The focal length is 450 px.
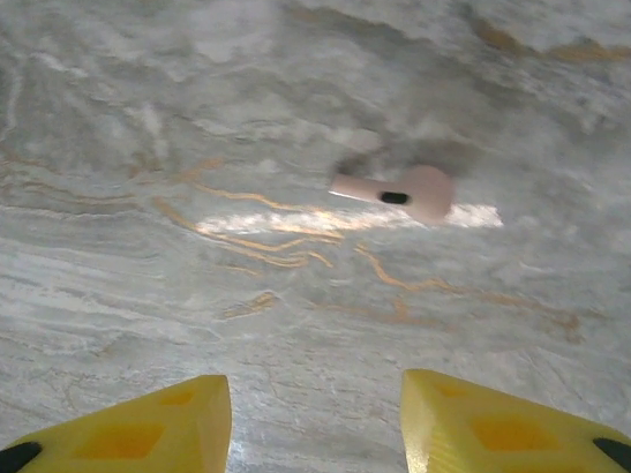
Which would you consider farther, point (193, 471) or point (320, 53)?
point (320, 53)

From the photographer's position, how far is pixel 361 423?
18.6cm

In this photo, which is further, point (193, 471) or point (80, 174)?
point (80, 174)

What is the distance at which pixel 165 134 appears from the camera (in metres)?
0.130

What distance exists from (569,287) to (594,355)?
0.030 meters

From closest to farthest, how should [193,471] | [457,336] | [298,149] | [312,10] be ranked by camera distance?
[193,471], [312,10], [298,149], [457,336]

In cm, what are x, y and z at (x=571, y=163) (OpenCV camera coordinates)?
(6.4, -1.8, 11.2)

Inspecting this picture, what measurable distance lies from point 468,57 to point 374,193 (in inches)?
1.61

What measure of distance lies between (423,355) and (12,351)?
0.614 feet

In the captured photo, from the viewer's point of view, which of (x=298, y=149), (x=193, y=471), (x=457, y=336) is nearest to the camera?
(x=193, y=471)

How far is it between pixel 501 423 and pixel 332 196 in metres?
0.076

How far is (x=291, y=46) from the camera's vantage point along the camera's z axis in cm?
11.0

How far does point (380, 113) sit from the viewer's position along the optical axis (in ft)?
0.377

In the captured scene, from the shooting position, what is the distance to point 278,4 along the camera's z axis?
105mm

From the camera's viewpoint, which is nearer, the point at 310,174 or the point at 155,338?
the point at 310,174

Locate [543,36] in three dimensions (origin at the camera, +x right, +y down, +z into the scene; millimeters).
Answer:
(51, -44, 98)

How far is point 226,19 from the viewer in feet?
0.359

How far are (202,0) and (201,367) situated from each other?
0.455 ft

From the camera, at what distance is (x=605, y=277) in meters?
0.128

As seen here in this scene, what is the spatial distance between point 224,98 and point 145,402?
0.259 feet

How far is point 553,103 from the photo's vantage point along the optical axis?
0.106 m

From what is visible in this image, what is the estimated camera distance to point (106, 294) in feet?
0.571

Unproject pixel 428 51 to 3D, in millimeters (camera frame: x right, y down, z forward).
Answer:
(27, -44, 105)
